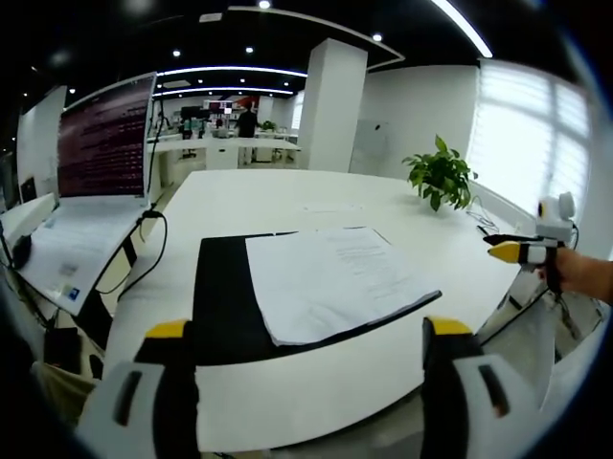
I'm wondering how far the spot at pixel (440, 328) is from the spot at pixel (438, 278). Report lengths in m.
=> ~0.434 meters
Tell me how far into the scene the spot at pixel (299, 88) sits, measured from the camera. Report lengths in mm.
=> ~5776 millimeters
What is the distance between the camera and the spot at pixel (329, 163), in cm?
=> ~300.3 centimeters
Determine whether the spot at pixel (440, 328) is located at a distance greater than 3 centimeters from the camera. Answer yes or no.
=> Yes
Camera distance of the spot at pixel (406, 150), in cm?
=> ~274.4 centimeters
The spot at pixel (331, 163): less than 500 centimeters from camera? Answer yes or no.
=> Yes
